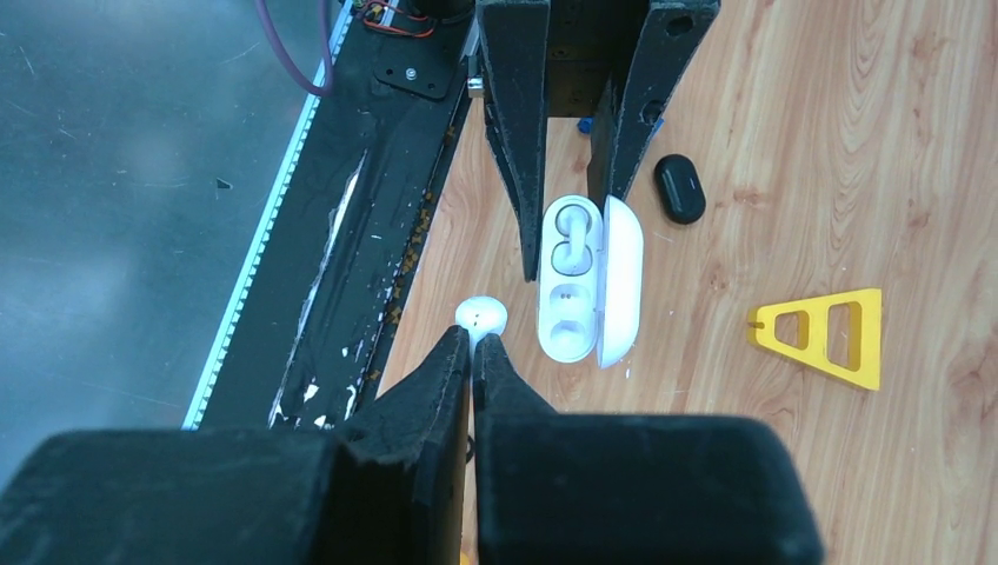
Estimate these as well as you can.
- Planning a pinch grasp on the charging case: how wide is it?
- Around 3.9 centimeters across.
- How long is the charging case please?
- 6.0 centimeters.
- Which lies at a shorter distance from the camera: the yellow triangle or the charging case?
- The charging case is in front.
